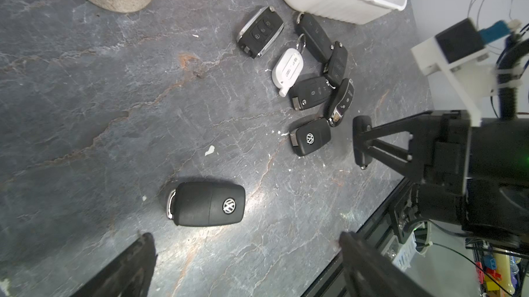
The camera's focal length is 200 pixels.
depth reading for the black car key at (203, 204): 162 mm.
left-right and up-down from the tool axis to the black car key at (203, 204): Left by 36 mm and down by 36 mm.
